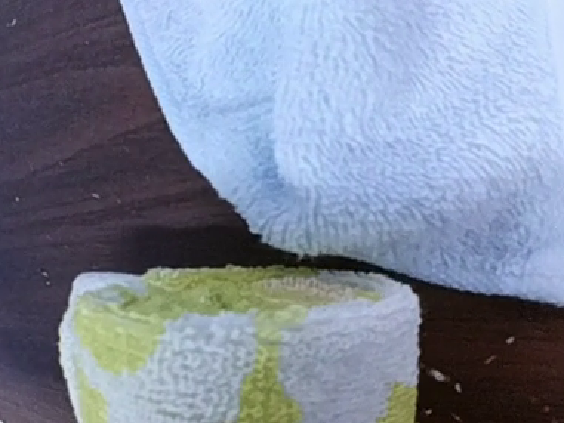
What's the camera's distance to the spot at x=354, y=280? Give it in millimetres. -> 89 millimetres
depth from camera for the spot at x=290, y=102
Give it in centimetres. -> 8.9 centimetres
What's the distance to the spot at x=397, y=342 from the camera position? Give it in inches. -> 2.9 inches
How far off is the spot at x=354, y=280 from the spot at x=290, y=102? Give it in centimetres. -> 3.4 centimetres
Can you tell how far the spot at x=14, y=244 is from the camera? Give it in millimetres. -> 162 millimetres
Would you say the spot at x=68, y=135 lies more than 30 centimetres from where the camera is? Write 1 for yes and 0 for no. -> 0
